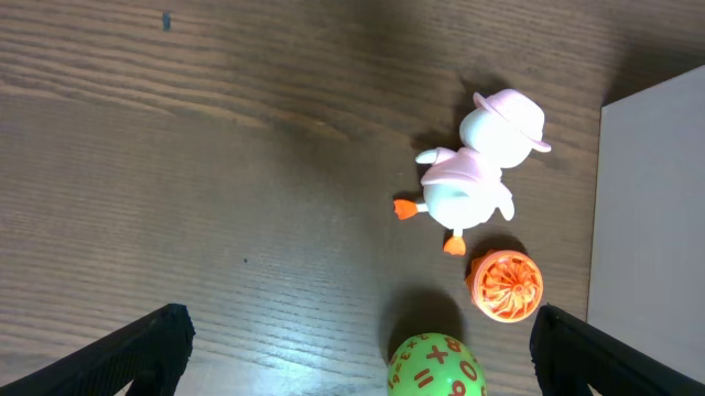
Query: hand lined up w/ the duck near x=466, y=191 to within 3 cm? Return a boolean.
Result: False
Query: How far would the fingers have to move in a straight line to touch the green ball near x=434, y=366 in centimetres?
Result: 15.1
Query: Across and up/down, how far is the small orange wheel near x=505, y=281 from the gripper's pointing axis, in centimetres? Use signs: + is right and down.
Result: 10.9, 9.4
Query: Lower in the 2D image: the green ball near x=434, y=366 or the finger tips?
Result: The green ball near x=434, y=366
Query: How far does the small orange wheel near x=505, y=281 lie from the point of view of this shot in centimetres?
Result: 25.7
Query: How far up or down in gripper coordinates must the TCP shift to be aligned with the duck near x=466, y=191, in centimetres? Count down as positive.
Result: 2.7
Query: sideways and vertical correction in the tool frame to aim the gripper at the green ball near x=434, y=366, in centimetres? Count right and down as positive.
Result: 5.0, 11.8
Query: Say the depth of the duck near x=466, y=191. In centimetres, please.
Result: 23.3
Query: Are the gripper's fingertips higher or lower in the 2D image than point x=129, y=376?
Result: Higher
